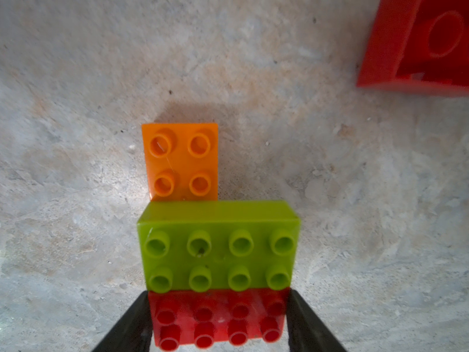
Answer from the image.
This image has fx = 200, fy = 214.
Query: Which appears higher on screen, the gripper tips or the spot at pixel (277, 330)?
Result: the gripper tips
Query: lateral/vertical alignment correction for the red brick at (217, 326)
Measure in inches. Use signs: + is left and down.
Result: 0.0, 0.2
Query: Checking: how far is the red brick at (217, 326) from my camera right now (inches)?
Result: 3.5
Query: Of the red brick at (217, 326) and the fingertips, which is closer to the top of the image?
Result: the fingertips
